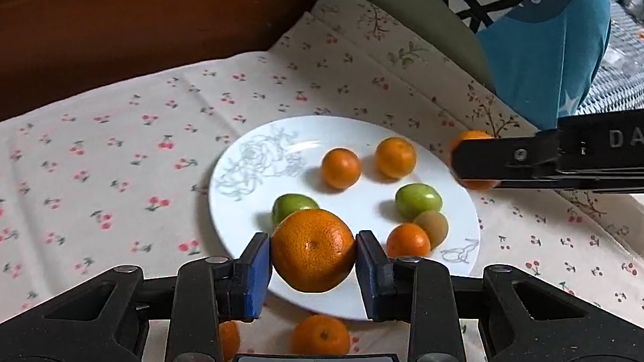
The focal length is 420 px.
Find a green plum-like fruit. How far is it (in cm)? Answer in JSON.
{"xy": [413, 200], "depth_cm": 29.7}
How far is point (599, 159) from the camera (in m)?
0.11
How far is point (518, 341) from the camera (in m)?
0.06
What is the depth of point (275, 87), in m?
0.43
